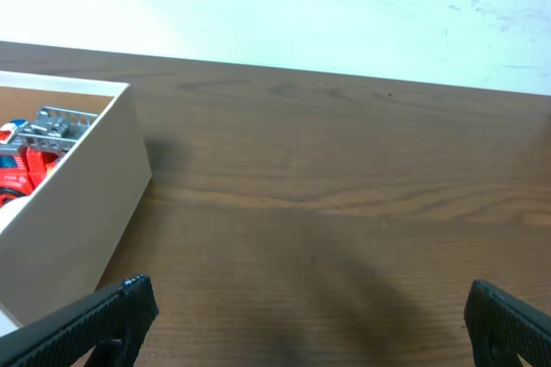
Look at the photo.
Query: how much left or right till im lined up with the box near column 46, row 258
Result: left: 5.8 inches
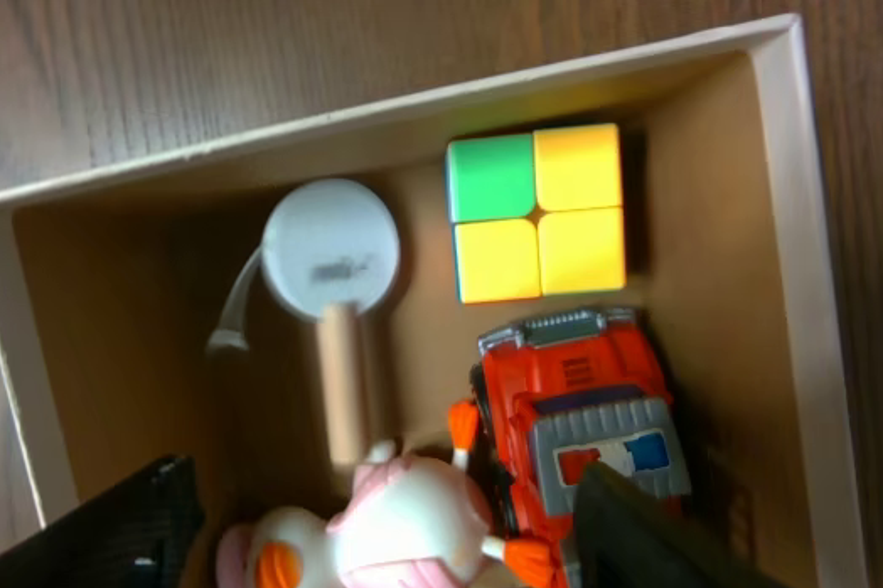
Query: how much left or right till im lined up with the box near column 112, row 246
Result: left: 3.6 inches
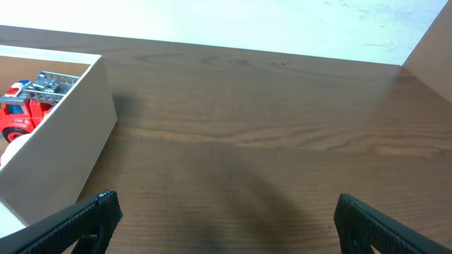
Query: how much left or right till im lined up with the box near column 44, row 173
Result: left: 5.8 inches
